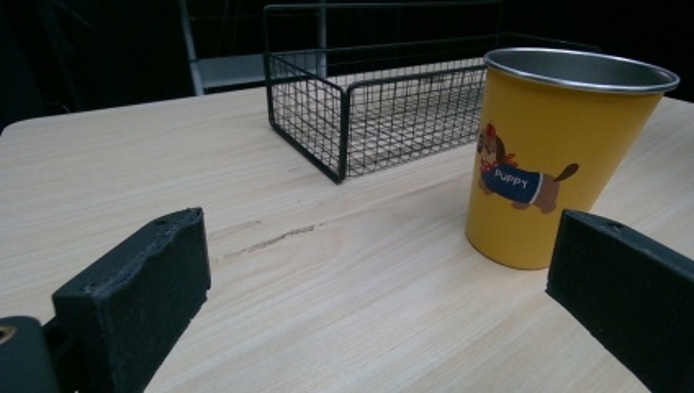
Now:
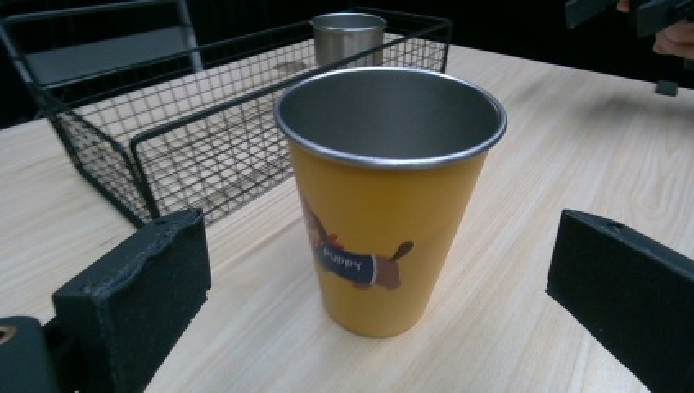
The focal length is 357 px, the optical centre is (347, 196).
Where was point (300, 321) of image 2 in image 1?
[447, 245]
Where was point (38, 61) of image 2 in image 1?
[206, 65]
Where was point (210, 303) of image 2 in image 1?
[374, 220]
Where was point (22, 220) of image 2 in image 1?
[236, 147]
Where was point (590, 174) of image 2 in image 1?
out of view
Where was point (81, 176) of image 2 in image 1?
[272, 128]
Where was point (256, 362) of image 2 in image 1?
[412, 261]
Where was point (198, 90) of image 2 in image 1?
hidden
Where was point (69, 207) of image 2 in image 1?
[266, 145]
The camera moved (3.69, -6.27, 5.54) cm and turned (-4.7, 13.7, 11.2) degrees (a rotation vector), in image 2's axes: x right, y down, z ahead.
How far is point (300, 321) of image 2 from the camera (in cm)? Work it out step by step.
In image 1: (447, 245)
Lens distortion: small
Corrected for the turn = (447, 245) rotated by (4.7, -13.7, -11.2) degrees = (364, 203)
Shift in y = 203 - 321 = -118 px
Pixels from centre = 203 - 196 = 7 px
Depth = (focal length * move down - pixels from centre * move ahead) / shift = (357 * (-6.27) - 7 * 5.54) / (-118) = (-2238.39 - 38.78) / (-118) = -2277.17 / (-118) = 19.3 cm
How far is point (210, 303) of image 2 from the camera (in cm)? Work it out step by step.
In image 1: (374, 220)
Lens distortion: small
Corrected for the turn = (374, 220) rotated by (4.7, -13.7, -11.2) degrees = (290, 193)
Shift in y = 193 - 303 = -110 px
Pixels from centre = 193 - 196 = -3 px
Depth = (focal length * move down - pixels from centre * move ahead) / shift = (357 * (-6.27) - (-3) * 5.54) / (-110) = (-2238.39 - (-16.62)) / (-110) = -2221.77 / (-110) = 20.2 cm
